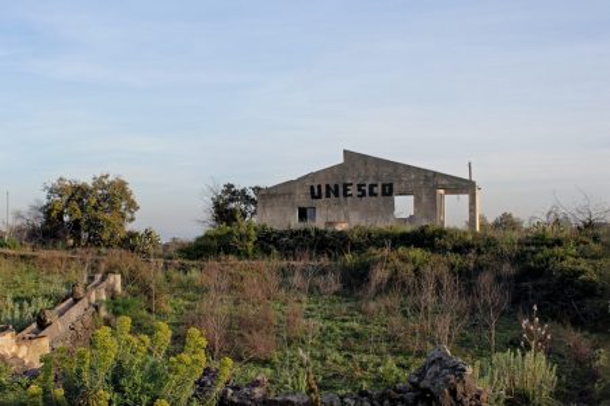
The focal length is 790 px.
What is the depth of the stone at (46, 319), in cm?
932.8
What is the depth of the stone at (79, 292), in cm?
1139.1
